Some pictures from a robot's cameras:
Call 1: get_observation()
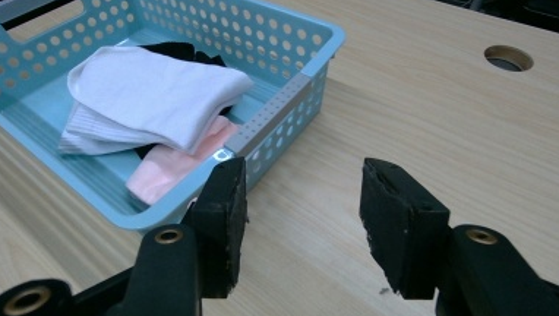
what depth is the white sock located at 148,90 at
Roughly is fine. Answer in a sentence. The image puts the white sock located at 148,90 at a depth of 0.27 m.
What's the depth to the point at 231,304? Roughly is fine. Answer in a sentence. As far as I can tell, the point at 231,304 is 0.20 m from the camera.
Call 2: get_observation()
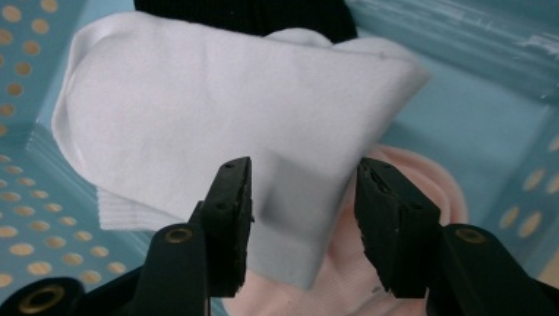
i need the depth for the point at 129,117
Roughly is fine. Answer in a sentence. Relative to the camera, the point at 129,117 sits at a depth of 0.13 m.
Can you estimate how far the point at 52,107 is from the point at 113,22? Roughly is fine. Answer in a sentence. The segment joining the point at 113,22 and the point at 52,107 has a length of 0.12 m.
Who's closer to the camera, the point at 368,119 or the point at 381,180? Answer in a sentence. Between the point at 368,119 and the point at 381,180, the one closer to the camera is the point at 381,180.
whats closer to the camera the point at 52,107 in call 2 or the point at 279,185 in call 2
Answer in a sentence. The point at 52,107 in call 2 and the point at 279,185 in call 2 differ in depth, and the closer of them is the point at 279,185 in call 2.
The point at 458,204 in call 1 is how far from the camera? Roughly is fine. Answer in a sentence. The point at 458,204 in call 1 lies at roughly 0.25 m from the camera.
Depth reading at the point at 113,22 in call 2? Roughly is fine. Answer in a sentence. The distance from the camera to the point at 113,22 in call 2 is 0.14 m.
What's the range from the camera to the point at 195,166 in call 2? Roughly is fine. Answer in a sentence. Seen from the camera, the point at 195,166 in call 2 lies at a depth of 0.13 m.
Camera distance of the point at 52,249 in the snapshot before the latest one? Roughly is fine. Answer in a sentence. From where the picture was taken, the point at 52,249 in the snapshot before the latest one is about 0.23 m away.
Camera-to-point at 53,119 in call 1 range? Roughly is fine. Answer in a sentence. The point at 53,119 in call 1 appears at a camera distance of 0.31 m.
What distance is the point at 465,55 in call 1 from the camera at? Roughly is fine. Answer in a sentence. The point at 465,55 in call 1 sits 0.36 m from the camera.
